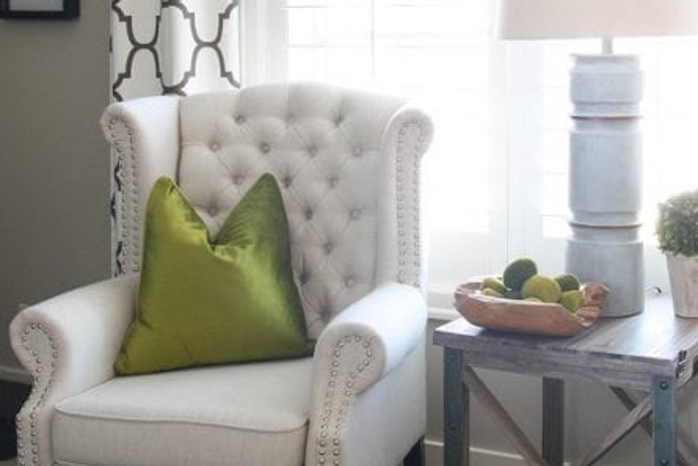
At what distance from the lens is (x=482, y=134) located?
301 centimetres

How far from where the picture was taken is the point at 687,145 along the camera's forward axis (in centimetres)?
275

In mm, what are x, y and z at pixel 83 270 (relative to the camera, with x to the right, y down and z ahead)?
(-815, 112, 3812)

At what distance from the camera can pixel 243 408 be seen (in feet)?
7.93

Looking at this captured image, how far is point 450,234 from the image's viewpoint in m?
3.11

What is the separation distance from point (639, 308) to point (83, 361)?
1.18m

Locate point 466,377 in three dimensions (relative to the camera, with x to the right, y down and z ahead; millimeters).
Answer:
(242, 293, 2474)

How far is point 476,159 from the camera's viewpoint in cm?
302

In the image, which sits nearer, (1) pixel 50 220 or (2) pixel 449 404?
(2) pixel 449 404

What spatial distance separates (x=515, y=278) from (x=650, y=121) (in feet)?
1.95

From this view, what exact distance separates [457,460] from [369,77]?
1110 mm

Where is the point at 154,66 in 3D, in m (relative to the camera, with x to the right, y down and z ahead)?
(-0.53, -0.46, 3.32)

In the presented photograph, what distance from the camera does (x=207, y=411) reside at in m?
2.42

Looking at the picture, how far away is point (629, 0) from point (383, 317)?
2.63 feet

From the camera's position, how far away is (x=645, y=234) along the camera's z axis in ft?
9.89

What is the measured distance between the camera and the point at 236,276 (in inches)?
106

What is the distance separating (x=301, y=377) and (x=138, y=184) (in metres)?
0.68

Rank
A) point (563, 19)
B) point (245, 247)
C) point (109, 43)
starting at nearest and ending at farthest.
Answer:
point (563, 19) → point (245, 247) → point (109, 43)

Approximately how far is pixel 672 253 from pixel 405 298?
1.91 feet

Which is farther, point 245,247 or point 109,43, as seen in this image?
point 109,43

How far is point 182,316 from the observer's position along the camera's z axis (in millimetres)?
2680

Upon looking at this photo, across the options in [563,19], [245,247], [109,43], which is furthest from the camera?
[109,43]
